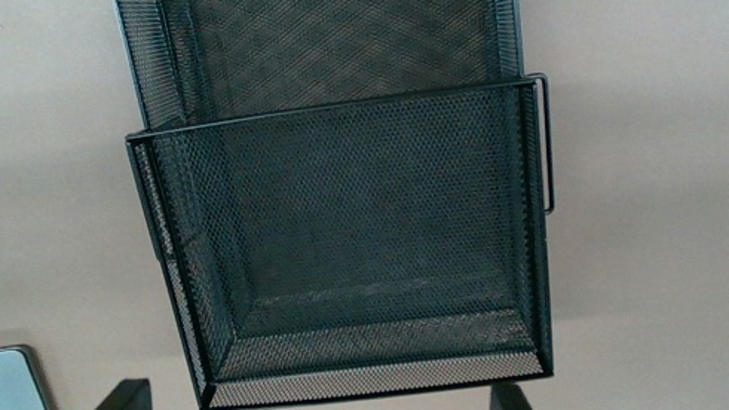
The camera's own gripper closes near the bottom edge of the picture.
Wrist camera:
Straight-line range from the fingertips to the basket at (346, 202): 351 millimeters.
